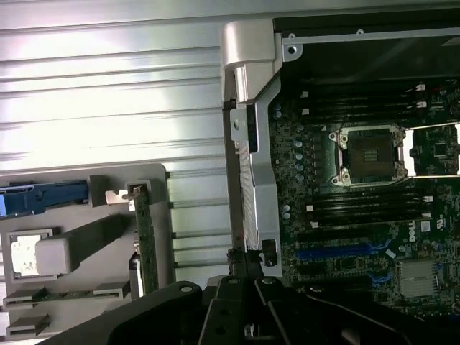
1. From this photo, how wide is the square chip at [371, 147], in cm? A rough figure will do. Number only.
6
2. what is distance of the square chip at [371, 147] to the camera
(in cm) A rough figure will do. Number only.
35
